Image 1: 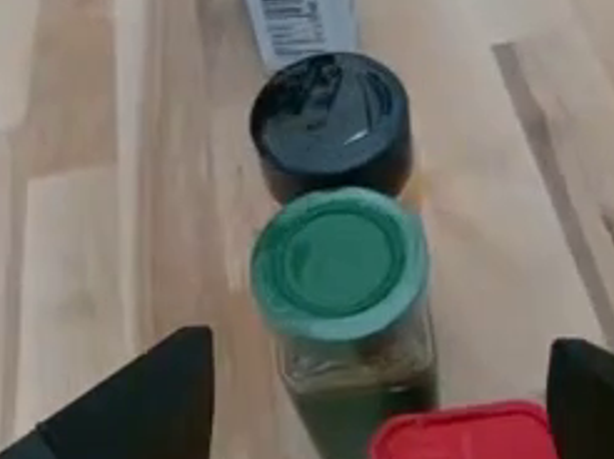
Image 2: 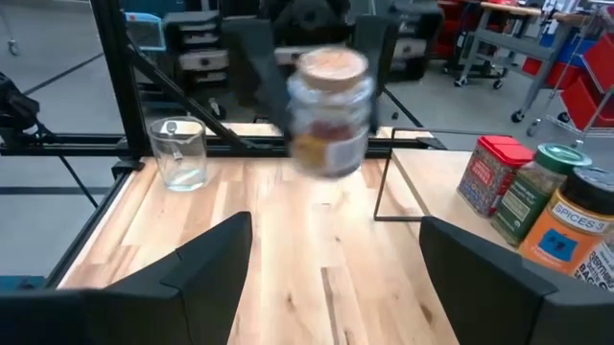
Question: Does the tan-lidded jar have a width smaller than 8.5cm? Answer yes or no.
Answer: Yes

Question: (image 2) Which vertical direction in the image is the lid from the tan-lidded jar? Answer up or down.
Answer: Down

